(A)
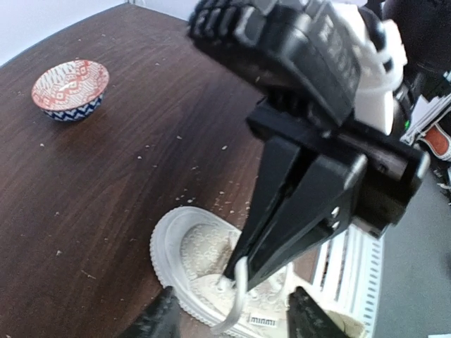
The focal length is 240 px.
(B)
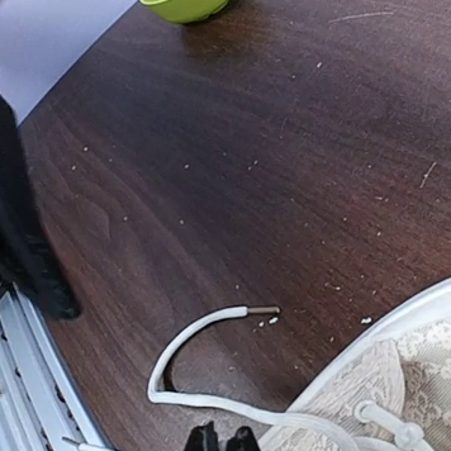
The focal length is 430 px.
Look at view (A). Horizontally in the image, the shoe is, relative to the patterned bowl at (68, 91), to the right.
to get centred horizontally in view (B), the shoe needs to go left.
